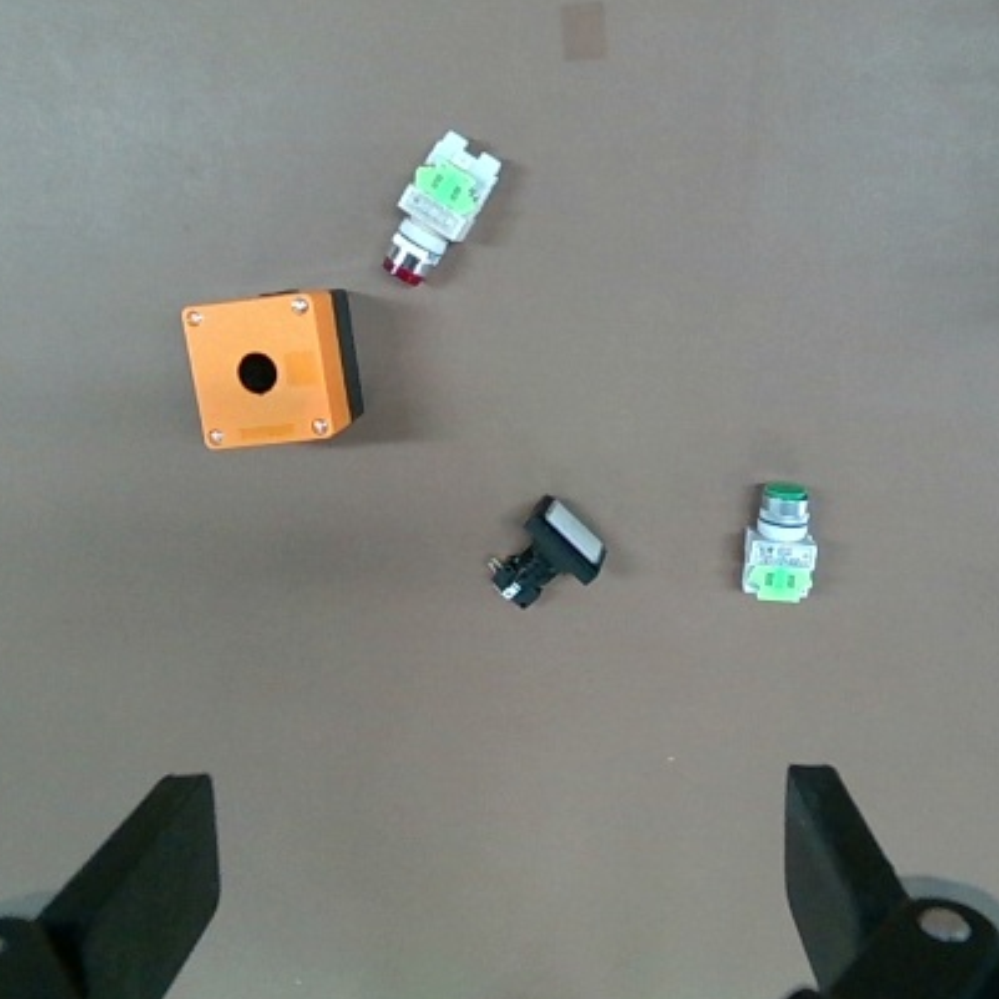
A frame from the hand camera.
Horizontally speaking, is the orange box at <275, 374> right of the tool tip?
no

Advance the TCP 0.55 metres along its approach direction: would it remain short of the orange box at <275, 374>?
no

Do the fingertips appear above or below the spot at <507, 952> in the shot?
above

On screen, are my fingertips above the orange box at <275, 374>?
no

